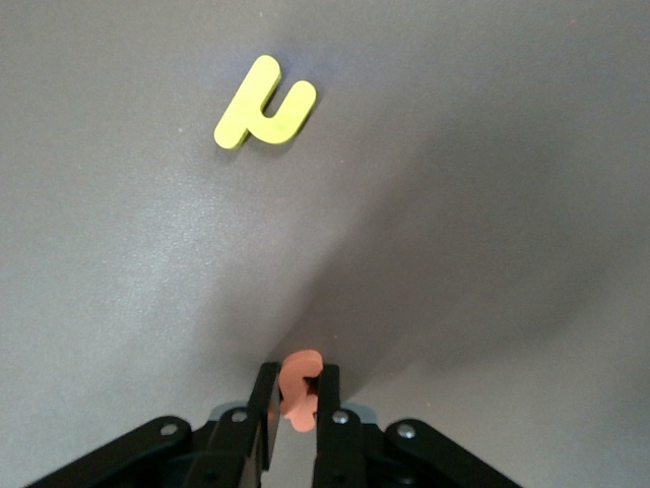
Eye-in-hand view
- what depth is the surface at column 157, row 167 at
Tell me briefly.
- Its depth is about 142 millimetres.
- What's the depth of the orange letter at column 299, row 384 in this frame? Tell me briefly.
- The depth is 153 millimetres.
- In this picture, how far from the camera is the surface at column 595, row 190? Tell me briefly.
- It's about 147 millimetres away.
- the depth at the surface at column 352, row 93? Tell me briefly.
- Its depth is about 139 millimetres.
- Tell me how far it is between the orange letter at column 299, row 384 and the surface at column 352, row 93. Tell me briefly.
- I'd say 111 millimetres.
